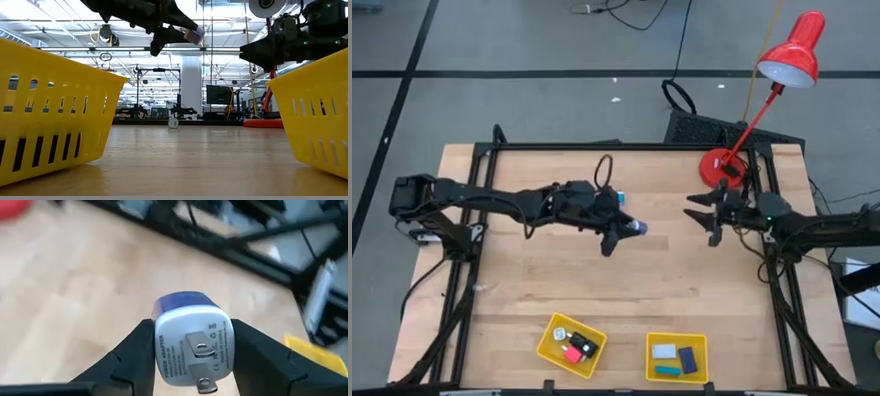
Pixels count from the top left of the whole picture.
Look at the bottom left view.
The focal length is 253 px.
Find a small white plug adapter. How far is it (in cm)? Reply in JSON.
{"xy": [193, 343], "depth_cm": 8.6}
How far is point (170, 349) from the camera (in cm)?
8.9
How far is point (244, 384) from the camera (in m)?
0.085
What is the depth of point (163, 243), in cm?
50.5
